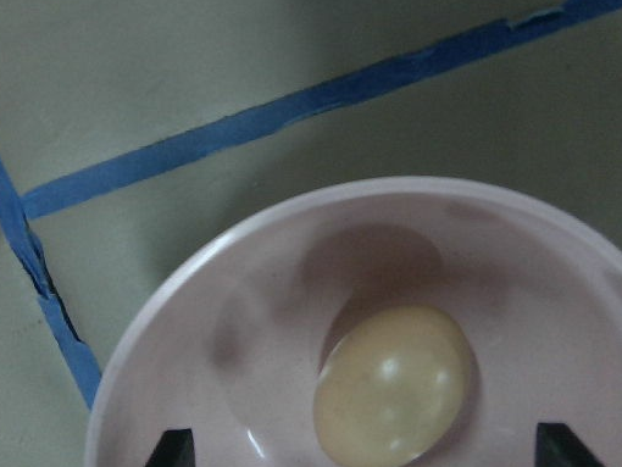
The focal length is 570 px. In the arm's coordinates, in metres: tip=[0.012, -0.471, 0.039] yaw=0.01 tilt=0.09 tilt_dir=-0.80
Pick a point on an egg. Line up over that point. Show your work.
Egg: pixel (390, 393)
Going straight down, the gripper lands at: (355, 422)
Error right in the image ≈ 0.011 m
Error up in the image ≈ 0.009 m
Image right, in the arm's axes = (cos(yaw), sin(yaw)) = (cos(0.01), sin(0.01)) = (1.000, 0.010)
Image up, in the arm's axes = (-sin(yaw), cos(yaw)) = (-0.010, 1.000)
Move = error right · image right + error up · image up = 0.011 · (1.000, 0.010) + 0.009 · (-0.010, 1.000) = (0.011, 0.009) m
Goal = tip + move = (0.012, -0.471) + (0.011, 0.009) = (0.023, -0.462) m
Distance to move = √(0.011² + 0.009²) = 0.014 m
Lined up before the move (within 0.02 m)? 0.014 < 0.02, so yes
